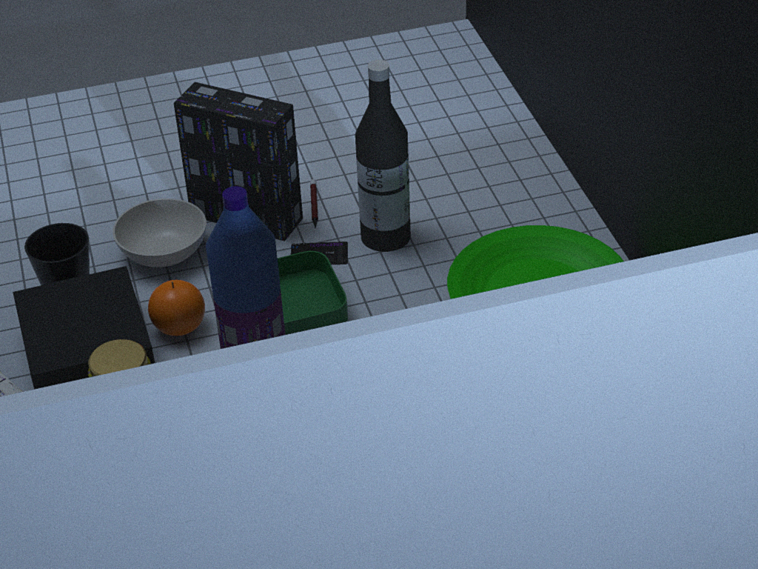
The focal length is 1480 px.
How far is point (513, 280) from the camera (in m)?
2.14
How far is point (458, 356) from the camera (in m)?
1.22
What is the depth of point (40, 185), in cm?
237.3
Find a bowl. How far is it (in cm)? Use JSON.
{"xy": [160, 232], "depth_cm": 225.5}
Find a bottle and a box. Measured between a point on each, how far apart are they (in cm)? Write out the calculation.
Bottle: at (383, 167), depth ≈ 211.2 cm
Box: at (240, 154), depth ≈ 216.6 cm
Difference across the image ≈ 21.1 cm
Depth difference = 216.6 − 211.2 = 5.4 cm
Straight-line distance = √(difference across the image² + depth difference²) = √(21.1² + 5.4²) = 21.8 cm
